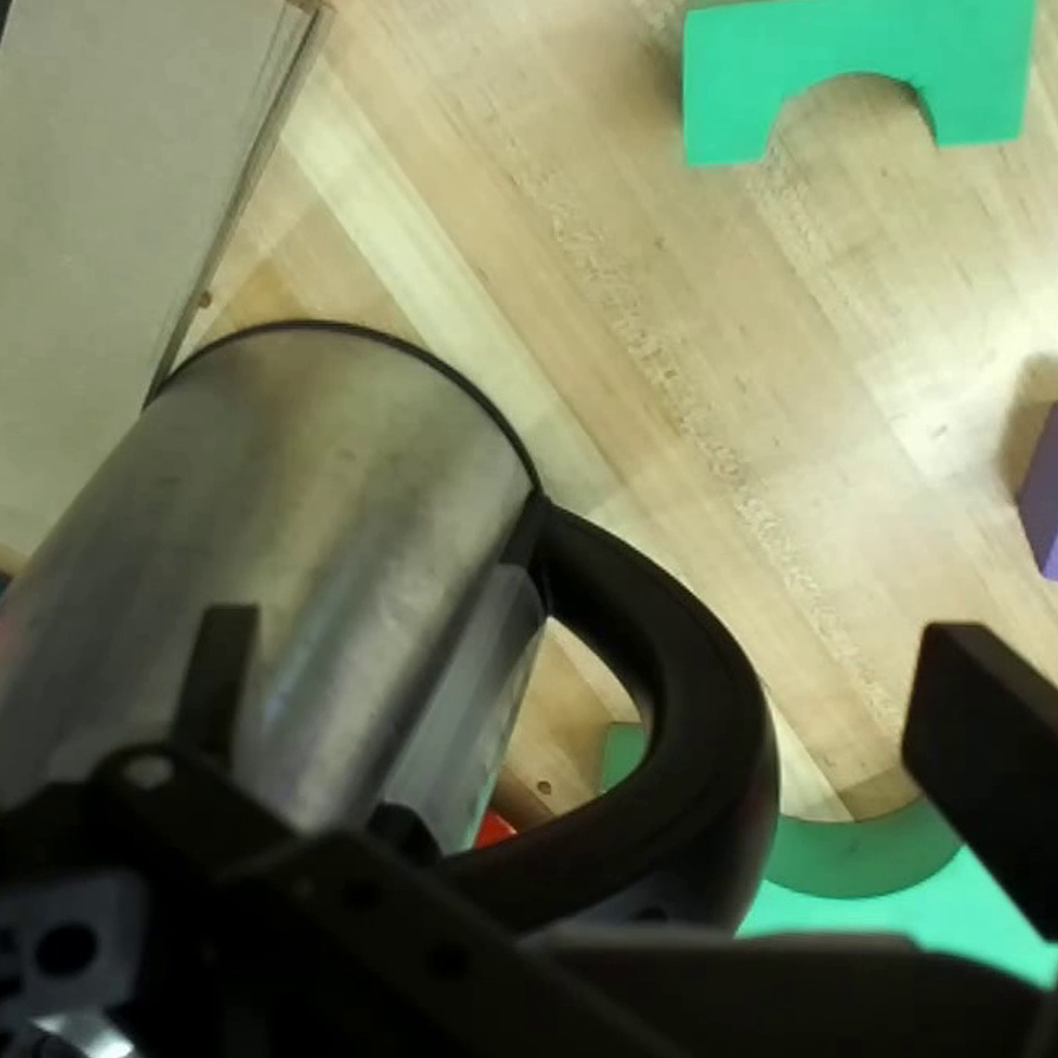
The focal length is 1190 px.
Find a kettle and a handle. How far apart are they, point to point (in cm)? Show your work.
Kettle: at (315, 496), depth ≈ 31.7 cm
Handle: at (653, 856), depth ≈ 23.3 cm
Offset across the image ≈ 10.1 cm
Depth offset = 31.7 − 23.3 = 8.4 cm
Straight-line distance = √(offset across the image² + depth offset²) = √(10.1² + 8.4²) = 13.1 cm
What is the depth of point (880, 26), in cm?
27.1
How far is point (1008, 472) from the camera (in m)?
0.352
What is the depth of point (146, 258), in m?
0.374
